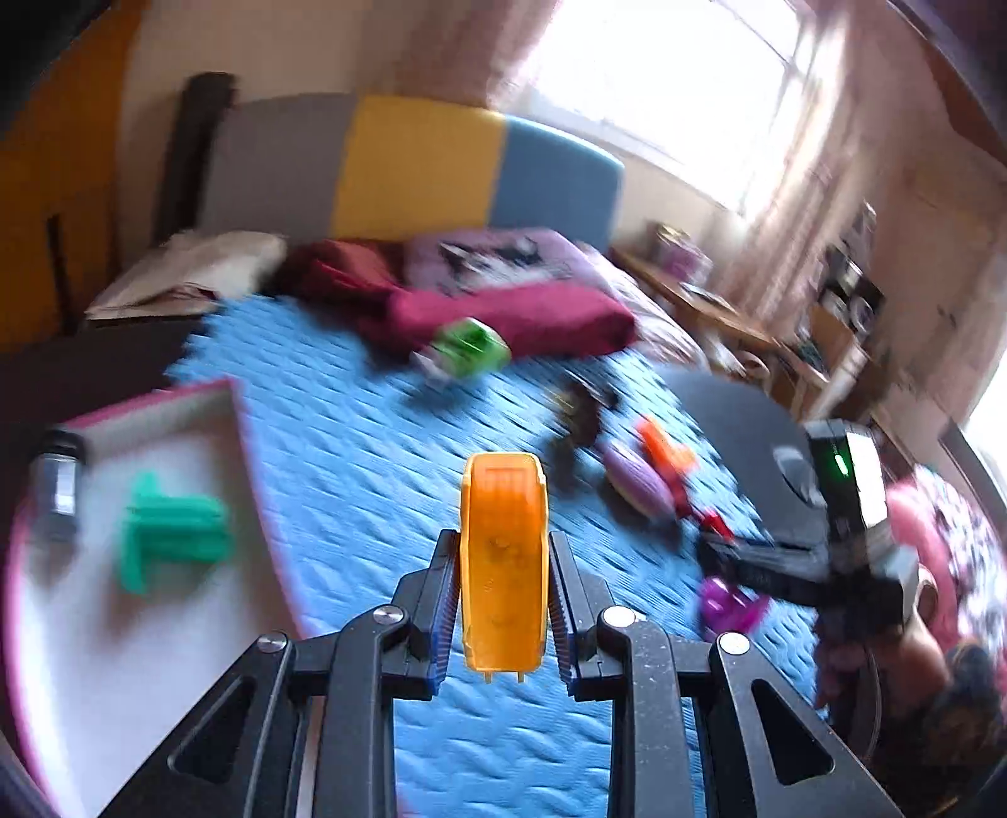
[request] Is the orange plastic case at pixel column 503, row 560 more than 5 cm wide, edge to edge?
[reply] No.
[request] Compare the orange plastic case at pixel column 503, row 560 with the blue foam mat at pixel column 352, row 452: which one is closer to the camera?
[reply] The nearer one is the orange plastic case.
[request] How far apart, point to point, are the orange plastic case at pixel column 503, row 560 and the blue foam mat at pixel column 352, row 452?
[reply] Roughly 19.0 cm in a straight line.
